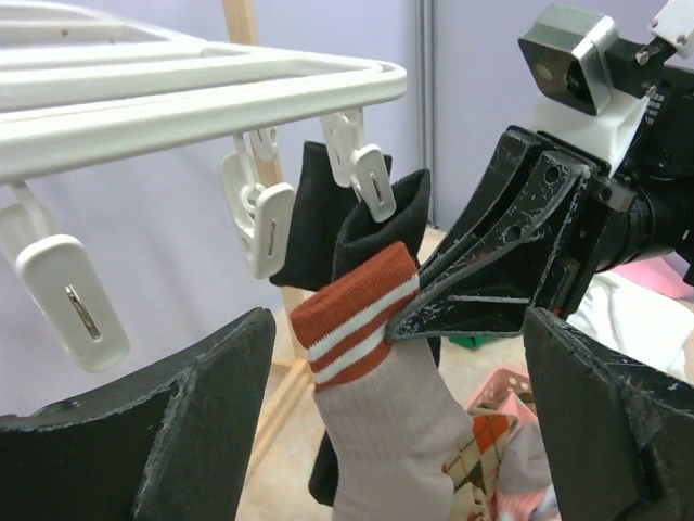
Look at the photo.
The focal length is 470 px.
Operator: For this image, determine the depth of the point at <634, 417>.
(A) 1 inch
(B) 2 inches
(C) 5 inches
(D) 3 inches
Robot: D
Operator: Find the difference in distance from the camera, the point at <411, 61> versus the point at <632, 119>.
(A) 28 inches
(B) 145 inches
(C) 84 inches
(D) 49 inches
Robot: A
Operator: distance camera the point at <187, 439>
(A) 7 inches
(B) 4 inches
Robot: B
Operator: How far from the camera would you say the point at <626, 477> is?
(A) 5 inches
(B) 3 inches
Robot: B
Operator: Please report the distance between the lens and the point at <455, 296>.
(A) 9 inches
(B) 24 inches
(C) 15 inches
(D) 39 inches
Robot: A
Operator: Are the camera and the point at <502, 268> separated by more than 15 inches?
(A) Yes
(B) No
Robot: B
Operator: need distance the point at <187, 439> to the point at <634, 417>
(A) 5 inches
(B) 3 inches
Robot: B
